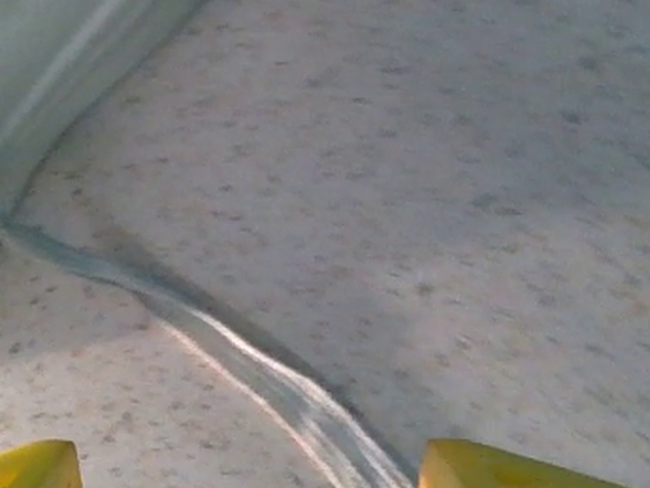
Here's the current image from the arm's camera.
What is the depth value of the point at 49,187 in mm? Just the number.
231
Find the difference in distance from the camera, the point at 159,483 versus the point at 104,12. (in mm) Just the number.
31
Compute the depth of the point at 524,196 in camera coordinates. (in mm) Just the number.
228
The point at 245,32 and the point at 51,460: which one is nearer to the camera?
point at 51,460
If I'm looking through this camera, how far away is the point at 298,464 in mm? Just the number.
225
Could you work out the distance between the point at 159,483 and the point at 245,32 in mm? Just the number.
144
